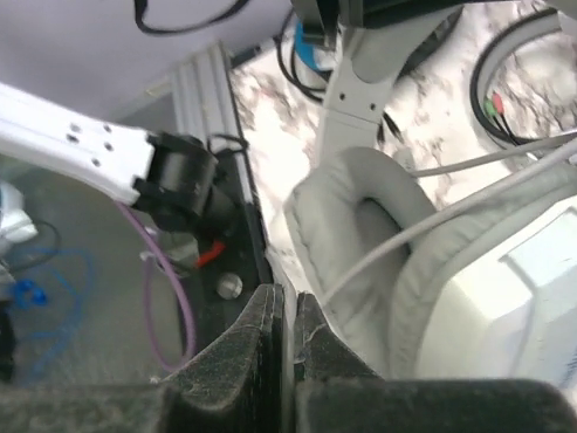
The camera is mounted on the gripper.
The surface at (362, 63) lies at roughly 10 in from the camera.
The surface at (177, 282) lies at roughly 21 in from the camera.
The surface at (43, 193) lies at roughly 30 in from the camera.
